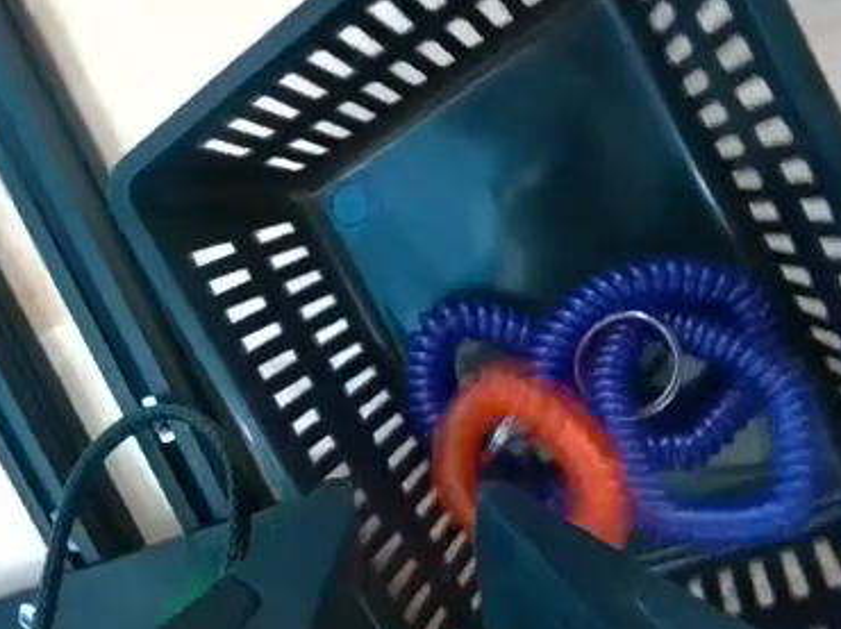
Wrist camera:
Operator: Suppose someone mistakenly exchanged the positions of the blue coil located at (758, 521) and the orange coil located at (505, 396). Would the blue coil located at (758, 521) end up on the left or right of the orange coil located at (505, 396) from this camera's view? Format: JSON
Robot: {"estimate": "left"}
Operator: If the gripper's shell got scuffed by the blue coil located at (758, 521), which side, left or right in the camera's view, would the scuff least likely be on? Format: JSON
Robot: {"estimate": "left"}
